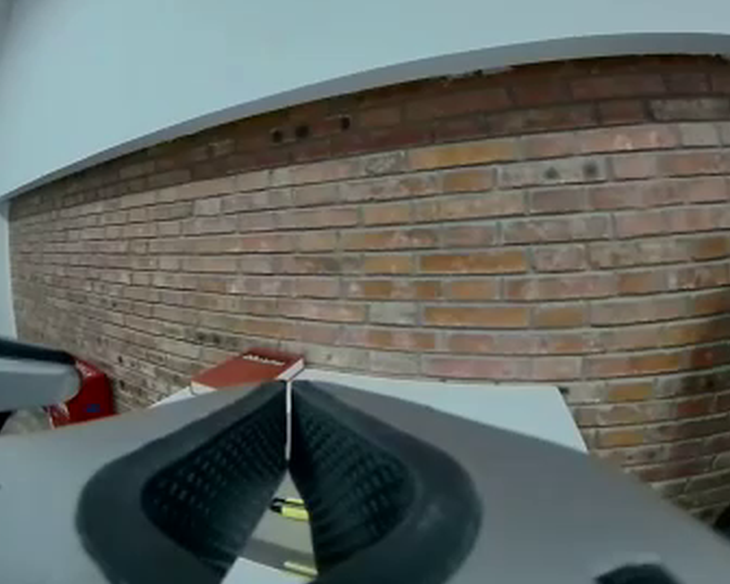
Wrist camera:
The distance between the lens and point (x=498, y=391) is 70.3 centimeters.
The estimated depth of point (x=579, y=163) from the camera is 59.1 centimeters.
The distance separating point (x=224, y=172) and point (x=211, y=378) is roughly 54.6 centimeters.
From point (x=35, y=127) to point (x=498, y=391) it is 200.9 centimeters.
Of point (x=224, y=172) and point (x=246, y=489), the more distant from the viewpoint is point (x=224, y=172).
The z-distance from the camera to point (x=35, y=127) is 91.0 centimeters.
The actual distance between point (x=40, y=51) and point (x=579, y=163) is close to 223.6 centimeters.
